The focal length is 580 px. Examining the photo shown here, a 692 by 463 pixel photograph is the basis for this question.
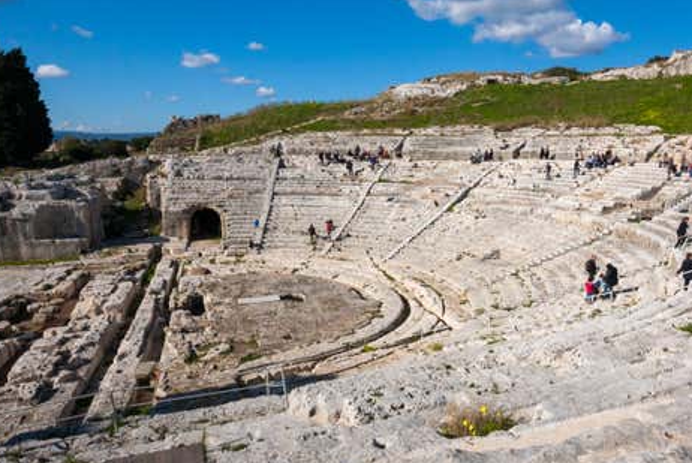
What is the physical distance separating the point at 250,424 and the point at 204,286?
12.4m

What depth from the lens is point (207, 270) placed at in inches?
815

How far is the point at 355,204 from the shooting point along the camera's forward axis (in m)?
26.1

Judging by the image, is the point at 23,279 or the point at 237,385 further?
the point at 23,279

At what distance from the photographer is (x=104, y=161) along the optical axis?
115 feet

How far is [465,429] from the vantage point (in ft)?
17.6

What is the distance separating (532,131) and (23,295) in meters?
24.9

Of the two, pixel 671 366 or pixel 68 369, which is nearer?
pixel 671 366

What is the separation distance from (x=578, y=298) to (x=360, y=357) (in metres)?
5.19

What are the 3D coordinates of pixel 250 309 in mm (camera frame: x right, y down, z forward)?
(-2515, 2144, 16152)

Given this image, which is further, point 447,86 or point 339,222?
point 447,86

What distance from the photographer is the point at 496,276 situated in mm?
16937

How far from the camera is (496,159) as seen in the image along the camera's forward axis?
92.8 ft

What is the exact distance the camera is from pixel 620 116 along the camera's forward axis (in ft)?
100

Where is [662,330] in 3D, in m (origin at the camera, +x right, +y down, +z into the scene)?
(4.50, 1.40, 7.67)

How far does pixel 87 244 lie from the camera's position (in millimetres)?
24727

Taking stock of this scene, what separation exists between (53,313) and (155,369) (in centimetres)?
660

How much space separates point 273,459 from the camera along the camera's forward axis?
5.21 metres

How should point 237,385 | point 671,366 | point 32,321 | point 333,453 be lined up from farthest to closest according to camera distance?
point 32,321, point 237,385, point 671,366, point 333,453

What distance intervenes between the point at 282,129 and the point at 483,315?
29.5 m

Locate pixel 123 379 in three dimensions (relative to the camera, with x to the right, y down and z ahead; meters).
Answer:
(-4.13, 2.82, 11.44)

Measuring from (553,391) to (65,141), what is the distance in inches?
1903

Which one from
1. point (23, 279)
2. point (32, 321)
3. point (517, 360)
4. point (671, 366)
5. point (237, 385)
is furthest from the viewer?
point (23, 279)
